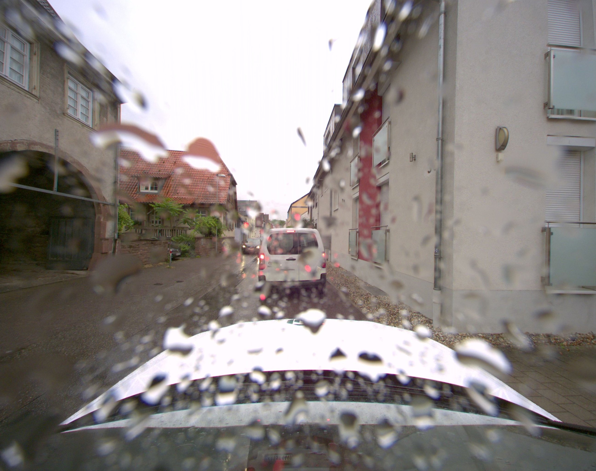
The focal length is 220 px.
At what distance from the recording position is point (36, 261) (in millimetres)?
8183

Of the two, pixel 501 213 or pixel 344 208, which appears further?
pixel 344 208

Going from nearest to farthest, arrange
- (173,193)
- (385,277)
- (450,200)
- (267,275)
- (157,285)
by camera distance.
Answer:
1. (450,200)
2. (267,275)
3. (385,277)
4. (157,285)
5. (173,193)

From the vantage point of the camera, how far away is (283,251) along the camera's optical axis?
5.60 meters

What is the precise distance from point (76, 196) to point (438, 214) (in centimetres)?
1121

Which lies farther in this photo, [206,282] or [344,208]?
[344,208]

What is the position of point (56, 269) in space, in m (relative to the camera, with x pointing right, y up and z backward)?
(-8.79, -1.26, -7.99)

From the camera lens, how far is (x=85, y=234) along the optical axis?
27.1 feet

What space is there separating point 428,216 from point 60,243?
1188 cm

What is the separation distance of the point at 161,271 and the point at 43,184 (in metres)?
4.99

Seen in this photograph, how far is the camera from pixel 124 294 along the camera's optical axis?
564 centimetres

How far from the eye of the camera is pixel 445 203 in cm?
385

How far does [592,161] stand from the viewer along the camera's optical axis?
3869 mm

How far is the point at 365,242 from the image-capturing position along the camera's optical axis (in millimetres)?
7840

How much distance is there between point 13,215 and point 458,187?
1381 cm

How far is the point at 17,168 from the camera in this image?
7.97 meters

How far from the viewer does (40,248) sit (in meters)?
8.20

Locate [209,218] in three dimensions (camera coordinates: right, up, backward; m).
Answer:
(-7.34, 1.26, -17.71)

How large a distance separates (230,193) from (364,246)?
1937 cm

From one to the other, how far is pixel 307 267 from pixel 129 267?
8.59 metres

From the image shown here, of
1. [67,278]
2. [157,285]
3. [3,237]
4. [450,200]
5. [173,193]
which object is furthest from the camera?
[173,193]

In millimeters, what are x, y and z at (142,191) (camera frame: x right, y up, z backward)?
(-13394, 3523, -18757)

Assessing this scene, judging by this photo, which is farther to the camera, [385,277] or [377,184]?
[377,184]
